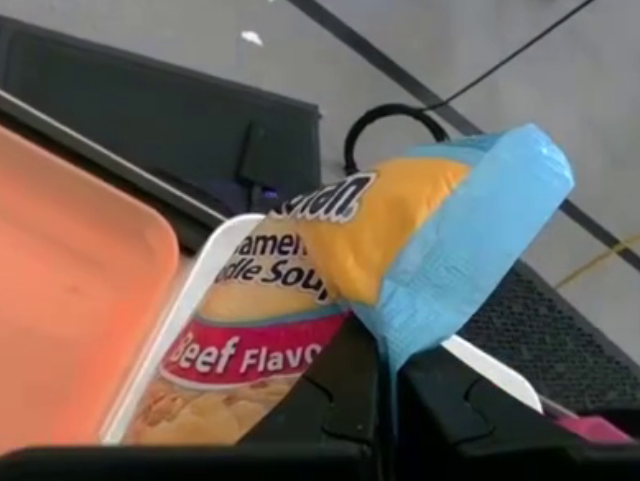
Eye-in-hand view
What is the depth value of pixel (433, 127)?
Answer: It's about 1.31 metres away.
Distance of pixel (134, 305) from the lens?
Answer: Approximately 0.25 metres.
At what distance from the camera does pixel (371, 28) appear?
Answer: The camera is 1.69 metres from pixel (371, 28).
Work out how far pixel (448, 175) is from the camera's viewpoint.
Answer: About 0.09 metres.
